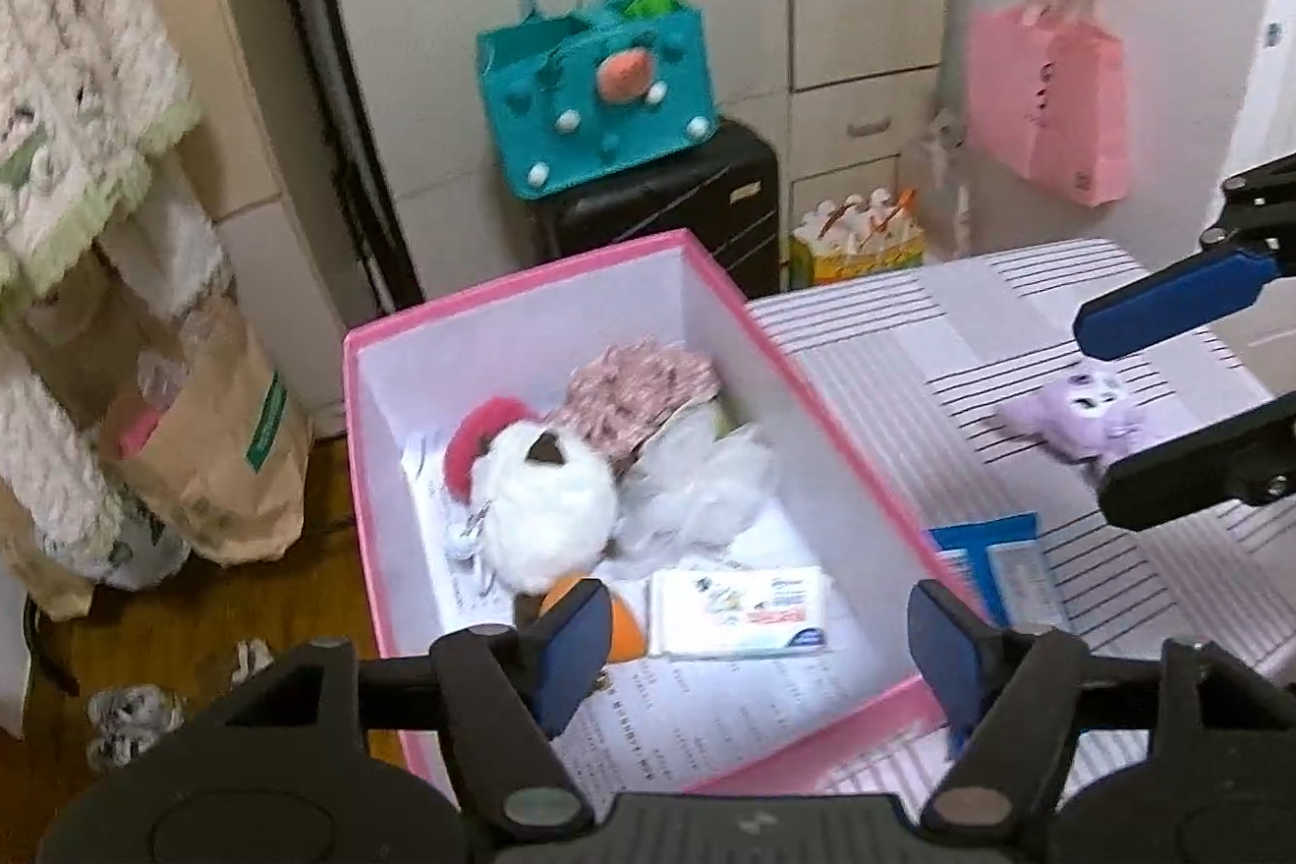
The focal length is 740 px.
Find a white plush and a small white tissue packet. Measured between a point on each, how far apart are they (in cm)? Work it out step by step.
White plush: at (549, 519), depth ~ 32.6 cm
Small white tissue packet: at (703, 612), depth ~ 33.1 cm
Gap in the image plane ~ 8.2 cm
Depth gap = 33.1 - 32.6 = 0.5 cm
Straight-line distance = sqrt(gap in the image plane**2 + depth gap**2) = sqrt(8.2**2 + 0.5**2) = 8.2 cm
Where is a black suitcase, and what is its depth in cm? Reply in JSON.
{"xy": [713, 191], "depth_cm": 96.3}
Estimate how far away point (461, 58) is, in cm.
86.2
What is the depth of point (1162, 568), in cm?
36.6
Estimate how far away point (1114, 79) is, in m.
0.854
